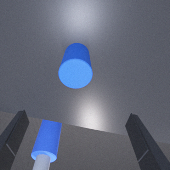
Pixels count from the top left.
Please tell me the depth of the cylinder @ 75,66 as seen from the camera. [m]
0.138
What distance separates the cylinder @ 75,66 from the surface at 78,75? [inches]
0.5
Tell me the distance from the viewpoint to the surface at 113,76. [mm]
230
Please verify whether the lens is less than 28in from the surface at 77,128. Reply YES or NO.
NO
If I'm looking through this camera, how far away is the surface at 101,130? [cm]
33.2
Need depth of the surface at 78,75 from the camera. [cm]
14.5
